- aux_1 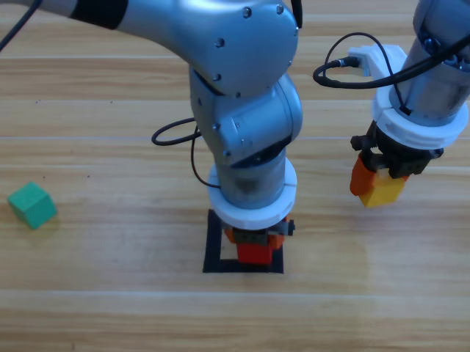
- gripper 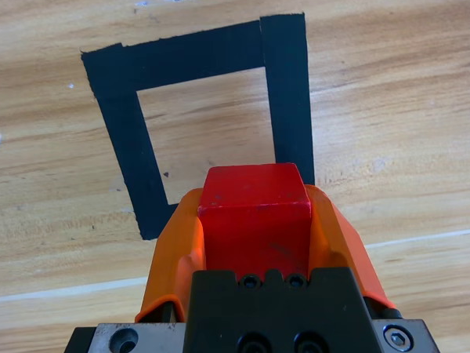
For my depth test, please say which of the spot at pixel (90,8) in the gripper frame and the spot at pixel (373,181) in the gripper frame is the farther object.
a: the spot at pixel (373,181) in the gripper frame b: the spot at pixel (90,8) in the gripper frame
a
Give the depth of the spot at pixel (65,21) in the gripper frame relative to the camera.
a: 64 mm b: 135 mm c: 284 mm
b
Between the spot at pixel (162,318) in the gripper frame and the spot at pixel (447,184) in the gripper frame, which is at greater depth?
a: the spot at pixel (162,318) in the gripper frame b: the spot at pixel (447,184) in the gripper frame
b
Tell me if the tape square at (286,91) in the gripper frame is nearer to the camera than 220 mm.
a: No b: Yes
b
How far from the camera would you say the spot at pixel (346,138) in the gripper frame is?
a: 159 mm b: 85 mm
a
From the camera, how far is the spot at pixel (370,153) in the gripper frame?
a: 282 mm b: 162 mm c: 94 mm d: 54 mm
b
